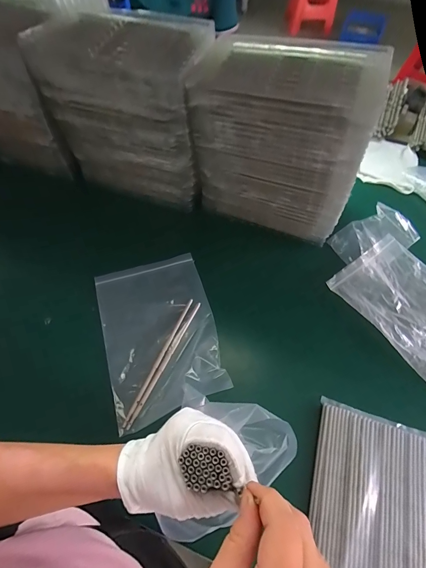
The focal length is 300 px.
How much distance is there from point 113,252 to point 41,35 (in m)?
0.51

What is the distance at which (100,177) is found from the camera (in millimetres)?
674

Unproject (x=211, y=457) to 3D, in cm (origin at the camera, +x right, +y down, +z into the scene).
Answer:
(-0.1, 14.0, 24.6)

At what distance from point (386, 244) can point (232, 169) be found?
35.3 centimetres

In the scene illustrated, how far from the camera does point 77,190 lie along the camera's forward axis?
734 millimetres

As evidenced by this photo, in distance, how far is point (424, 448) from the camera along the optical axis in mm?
456

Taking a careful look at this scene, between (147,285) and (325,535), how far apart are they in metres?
0.48

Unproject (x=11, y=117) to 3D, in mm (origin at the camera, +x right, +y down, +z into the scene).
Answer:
(-373, -308, 564)

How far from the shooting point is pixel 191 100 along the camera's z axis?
458 mm

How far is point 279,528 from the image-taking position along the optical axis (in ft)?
0.57

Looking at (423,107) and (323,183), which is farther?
(423,107)

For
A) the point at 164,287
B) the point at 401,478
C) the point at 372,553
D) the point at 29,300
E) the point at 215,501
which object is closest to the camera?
the point at 215,501

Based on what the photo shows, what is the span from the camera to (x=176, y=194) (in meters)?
0.66

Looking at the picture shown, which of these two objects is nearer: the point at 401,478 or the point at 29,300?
the point at 401,478

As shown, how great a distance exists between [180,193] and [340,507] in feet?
1.98

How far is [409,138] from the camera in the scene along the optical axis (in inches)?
29.74

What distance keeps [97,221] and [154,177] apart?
26.8 centimetres

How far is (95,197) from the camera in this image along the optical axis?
746mm

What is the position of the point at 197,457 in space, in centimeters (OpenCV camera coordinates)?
(-1.3, 14.0, 24.6)

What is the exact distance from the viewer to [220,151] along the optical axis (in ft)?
1.73

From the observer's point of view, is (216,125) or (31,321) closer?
(216,125)

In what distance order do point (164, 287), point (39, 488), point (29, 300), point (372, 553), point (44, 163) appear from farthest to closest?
point (29, 300) > point (44, 163) > point (164, 287) > point (372, 553) > point (39, 488)

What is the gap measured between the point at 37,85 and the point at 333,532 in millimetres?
802
